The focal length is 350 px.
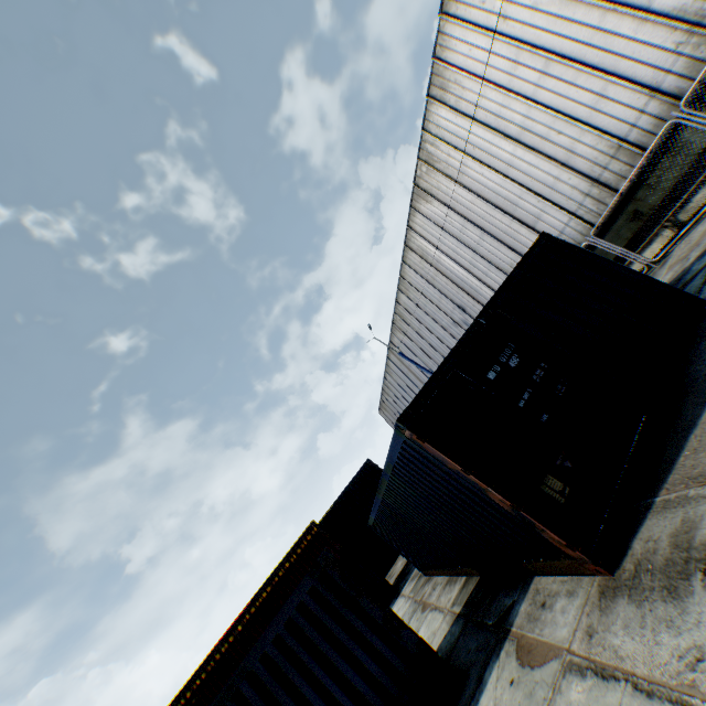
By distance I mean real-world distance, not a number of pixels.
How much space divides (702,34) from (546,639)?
1435cm

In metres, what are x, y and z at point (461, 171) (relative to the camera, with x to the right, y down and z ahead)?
(5.32, -8.88, 17.28)

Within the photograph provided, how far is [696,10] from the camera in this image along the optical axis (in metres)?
9.08

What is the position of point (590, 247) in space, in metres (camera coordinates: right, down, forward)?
(9.66, -4.28, 14.35)

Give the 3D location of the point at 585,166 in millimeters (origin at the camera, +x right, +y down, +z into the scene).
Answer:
(8510, -6853, 12938)

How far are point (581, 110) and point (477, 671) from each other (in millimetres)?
16002

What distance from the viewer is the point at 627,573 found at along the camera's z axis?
385 centimetres

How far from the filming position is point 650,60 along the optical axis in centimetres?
1020

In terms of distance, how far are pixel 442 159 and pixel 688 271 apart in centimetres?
1294

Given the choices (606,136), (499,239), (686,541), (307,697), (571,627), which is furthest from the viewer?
(499,239)

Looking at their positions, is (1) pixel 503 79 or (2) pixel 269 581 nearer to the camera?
(1) pixel 503 79

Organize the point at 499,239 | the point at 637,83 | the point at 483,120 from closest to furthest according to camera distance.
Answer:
1. the point at 637,83
2. the point at 483,120
3. the point at 499,239

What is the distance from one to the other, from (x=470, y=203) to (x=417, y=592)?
17776 mm

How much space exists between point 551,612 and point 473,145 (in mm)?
17387

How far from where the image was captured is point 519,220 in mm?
16219

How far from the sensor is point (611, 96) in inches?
445

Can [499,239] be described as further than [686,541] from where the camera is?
Yes

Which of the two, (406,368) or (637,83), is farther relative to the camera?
(406,368)

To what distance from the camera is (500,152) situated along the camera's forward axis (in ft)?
50.0

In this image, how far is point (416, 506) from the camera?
310 inches

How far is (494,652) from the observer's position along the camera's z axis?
17.8 feet

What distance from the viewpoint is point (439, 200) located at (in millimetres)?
19391

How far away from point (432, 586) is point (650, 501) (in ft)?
32.9
